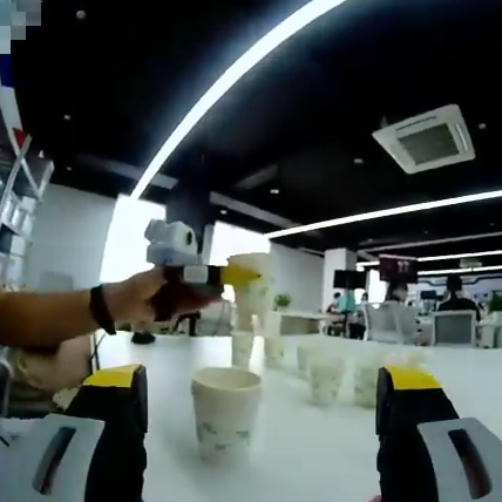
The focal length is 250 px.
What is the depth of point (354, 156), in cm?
278.8
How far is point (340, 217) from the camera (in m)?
4.600
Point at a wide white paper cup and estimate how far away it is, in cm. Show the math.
Location: (255, 297)
Edges: (234, 292), (273, 287)
Apparent size = √((273 - 234)² + (292 - 287)²) = 39 px
Actual size ≈ 5.0 cm
Distance from the camera = focal length · actual size / apparent size = 250 · 5.0 / 39 = 32.1 cm
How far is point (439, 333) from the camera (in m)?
1.666
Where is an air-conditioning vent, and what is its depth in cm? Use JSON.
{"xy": [429, 141], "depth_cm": 179.1}
